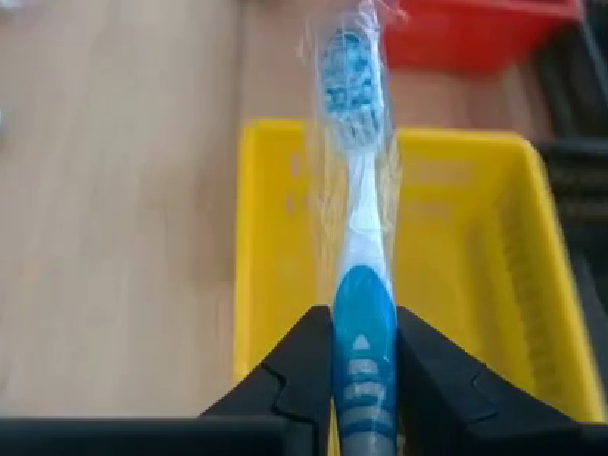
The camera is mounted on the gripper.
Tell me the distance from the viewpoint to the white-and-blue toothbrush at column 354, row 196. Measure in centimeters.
~10.3 centimeters

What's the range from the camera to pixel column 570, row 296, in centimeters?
~15.8 centimeters

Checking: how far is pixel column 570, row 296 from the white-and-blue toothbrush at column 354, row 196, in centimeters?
~10.2 centimeters

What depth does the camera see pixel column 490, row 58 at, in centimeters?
~25.5 centimeters

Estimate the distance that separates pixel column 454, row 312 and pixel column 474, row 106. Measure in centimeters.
~12.4 centimeters

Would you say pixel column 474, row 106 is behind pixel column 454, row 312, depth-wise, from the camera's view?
yes

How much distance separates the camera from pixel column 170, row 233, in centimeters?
~21.5 centimeters

